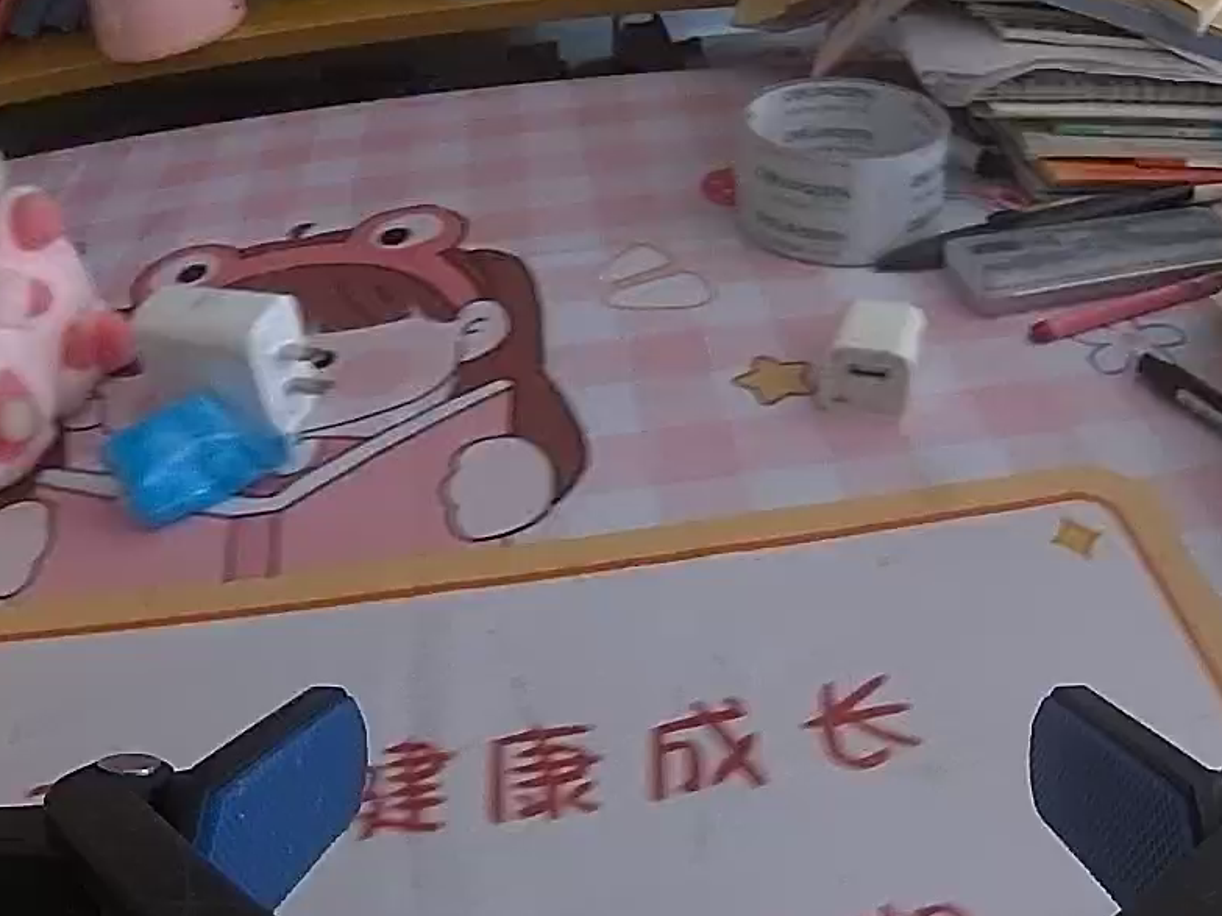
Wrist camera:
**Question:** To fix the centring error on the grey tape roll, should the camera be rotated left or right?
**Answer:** right

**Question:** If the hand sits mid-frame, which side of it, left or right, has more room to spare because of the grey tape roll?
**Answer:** left

